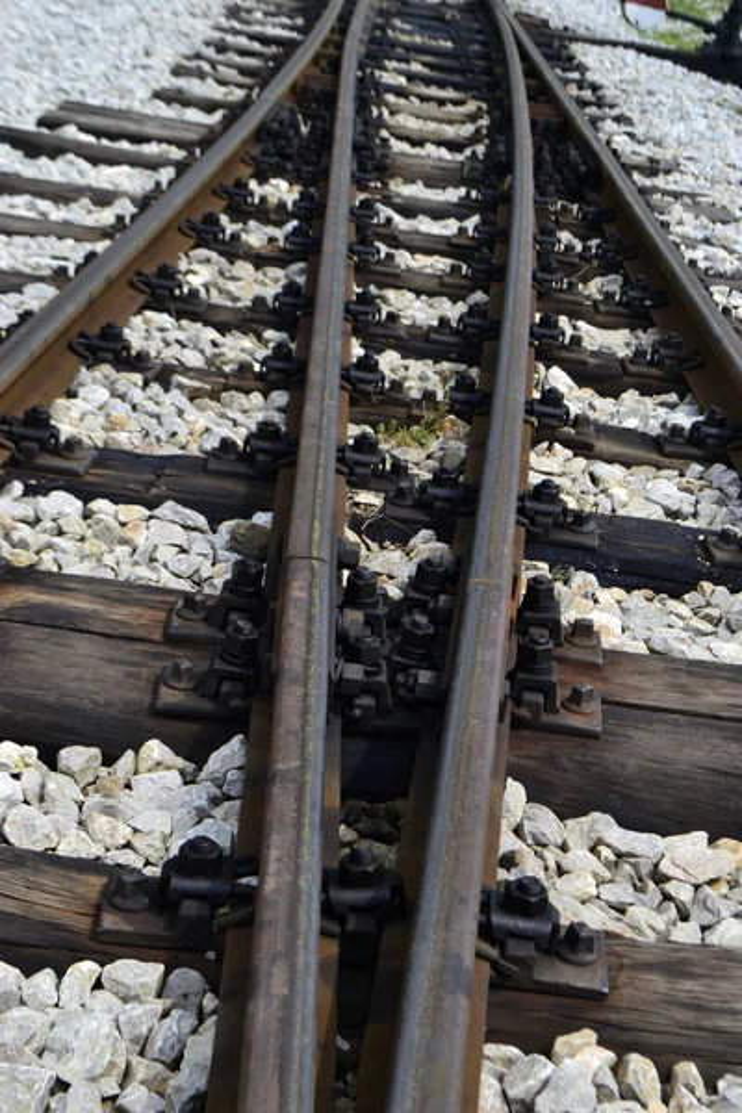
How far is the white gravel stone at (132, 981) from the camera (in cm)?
213.1
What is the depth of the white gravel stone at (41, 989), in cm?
210.5
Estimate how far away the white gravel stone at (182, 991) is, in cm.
213.5
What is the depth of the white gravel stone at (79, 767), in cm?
259.6
